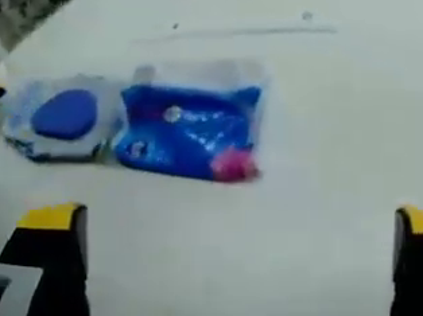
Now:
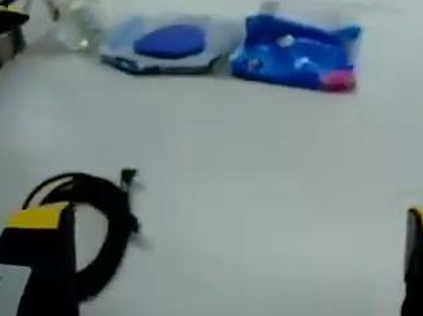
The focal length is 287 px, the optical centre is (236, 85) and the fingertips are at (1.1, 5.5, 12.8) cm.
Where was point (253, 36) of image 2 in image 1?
[135, 111]
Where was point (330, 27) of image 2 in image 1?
[226, 89]
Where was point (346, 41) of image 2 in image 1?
[246, 106]
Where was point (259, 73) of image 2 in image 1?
[145, 161]
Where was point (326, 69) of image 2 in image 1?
[220, 152]
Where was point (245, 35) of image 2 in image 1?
[126, 111]
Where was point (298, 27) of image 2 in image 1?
[184, 95]
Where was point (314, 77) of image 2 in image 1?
[205, 164]
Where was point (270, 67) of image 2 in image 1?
[156, 153]
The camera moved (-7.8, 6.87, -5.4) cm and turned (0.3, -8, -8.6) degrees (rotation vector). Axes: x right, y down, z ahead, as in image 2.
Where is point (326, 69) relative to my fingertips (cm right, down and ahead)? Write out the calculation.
In image 1: (220, 152)
Lens distortion: small
With the camera's turn undone = (220, 152) rotated by (-0.3, 8, 8.6) degrees = (250, 153)
Disparity in y = 153 - 69 = 84 px
Pixels from centre = 153 - 85 = 68 px
Depth = (focal length * move down - pixels from centre * move ahead) / disparity = (287 * 6.87 - 68 * (-5.4)) / 84 = (1971.69 - (-367.2)) / 84 = 2338.89 / 84 = 27.8 cm
Right of the camera: about 9.1 cm
Down from the camera: about -1.6 cm
From the fingertips = (right, down, depth) - fingertips = (9.1, -1.6, 27.8) - (1.1, 5.5, 12.8) = (8.0, -7.1, 15.0) cm
If I closed now, would that point be between the fingertips? no
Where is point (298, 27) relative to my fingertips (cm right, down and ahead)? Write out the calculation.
In image 1: (184, 95)
Lens distortion: small
With the camera's turn undone = (184, 95) rotated by (-0.3, 8, 8.6) degrees = (223, 92)
Disparity in x = 223 - 298 = -75 px
Pixels from centre = 223 - 236 = -13 px
Depth = (focal length * move right - pixels from centre * move ahead) / disparity = (287 * (-7.8) - (-13) * (-5.4)) / (-75) = (-2238.6 - 70.2) / (-75) = -2308.8 / (-75) = 30.8 cm
Right of the camera: about 6.8 cm
Down from the camera: about -6.4 cm
From the fingertips = (right, down, depth) - fingertips = (6.8, -6.4, 30.8) - (1.1, 5.5, 12.8) = (5.7, -11.9, 18.0) cm
If I closed now, would that point be between the fingertips? no
